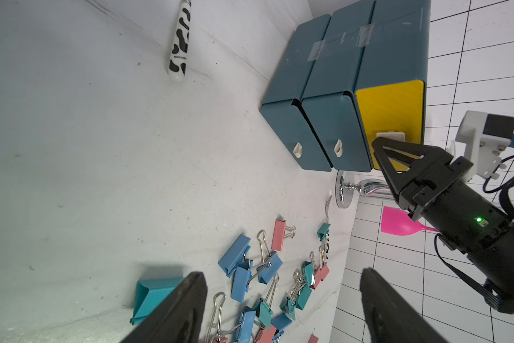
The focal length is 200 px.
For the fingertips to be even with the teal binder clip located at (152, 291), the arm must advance 6 cm.
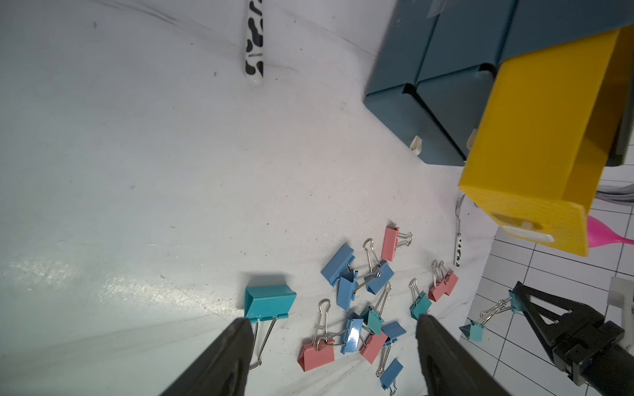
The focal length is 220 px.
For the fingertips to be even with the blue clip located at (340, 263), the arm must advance 17 cm.
